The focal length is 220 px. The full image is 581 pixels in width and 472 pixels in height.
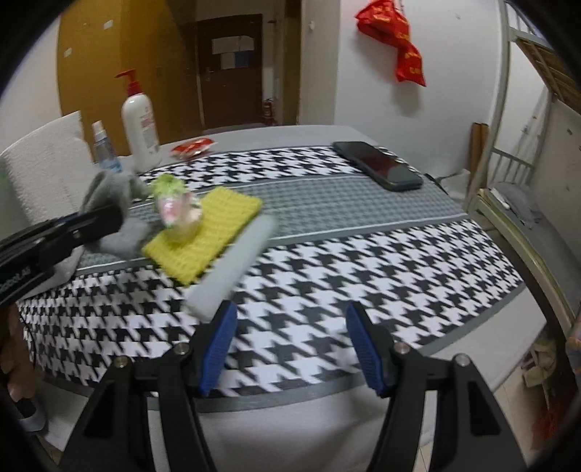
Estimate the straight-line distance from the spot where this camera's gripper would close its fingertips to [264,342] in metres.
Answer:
0.030

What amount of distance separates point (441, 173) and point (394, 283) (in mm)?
2004

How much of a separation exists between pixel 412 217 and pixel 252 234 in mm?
180

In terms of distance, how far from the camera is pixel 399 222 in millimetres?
222

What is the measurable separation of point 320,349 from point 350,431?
5.8 centimetres

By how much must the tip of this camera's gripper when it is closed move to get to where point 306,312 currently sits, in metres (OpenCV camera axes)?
(0.010, 0.008, 0.019)

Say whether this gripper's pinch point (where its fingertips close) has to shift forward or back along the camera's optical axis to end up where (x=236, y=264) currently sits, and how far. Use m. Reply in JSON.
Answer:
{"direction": "forward", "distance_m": 0.039}

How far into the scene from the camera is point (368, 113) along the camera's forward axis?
3.804ft

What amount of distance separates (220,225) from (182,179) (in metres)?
0.161

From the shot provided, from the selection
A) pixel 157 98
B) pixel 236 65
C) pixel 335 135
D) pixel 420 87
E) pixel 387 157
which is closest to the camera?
pixel 387 157

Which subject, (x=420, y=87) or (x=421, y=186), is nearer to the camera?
(x=421, y=186)

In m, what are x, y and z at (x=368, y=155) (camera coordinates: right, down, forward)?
(0.126, -0.150, 0.328)

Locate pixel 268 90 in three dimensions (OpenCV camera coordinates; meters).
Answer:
(-0.375, -2.624, 3.044)

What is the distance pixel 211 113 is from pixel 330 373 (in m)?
4.034

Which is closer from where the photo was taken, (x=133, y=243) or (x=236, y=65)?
(x=133, y=243)

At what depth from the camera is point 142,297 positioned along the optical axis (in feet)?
0.496

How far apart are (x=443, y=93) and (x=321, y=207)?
175.6cm

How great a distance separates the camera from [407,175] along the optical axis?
0.284 m

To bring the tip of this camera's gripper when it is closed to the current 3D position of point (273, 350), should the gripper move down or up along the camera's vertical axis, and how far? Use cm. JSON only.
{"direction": "down", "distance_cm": 2.8}

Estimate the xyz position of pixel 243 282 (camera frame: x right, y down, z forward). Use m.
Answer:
(-0.036, 0.027, 0.166)

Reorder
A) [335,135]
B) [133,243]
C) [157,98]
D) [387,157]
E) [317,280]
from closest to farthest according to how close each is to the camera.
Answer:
[133,243]
[317,280]
[387,157]
[335,135]
[157,98]

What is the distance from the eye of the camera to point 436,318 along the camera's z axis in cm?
13.9

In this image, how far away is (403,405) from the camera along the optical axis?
0.047m

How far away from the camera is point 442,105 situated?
1126mm

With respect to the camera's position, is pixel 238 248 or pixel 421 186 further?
pixel 421 186

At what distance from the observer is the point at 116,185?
11.2 centimetres

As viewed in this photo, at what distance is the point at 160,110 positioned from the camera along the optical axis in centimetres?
142.4
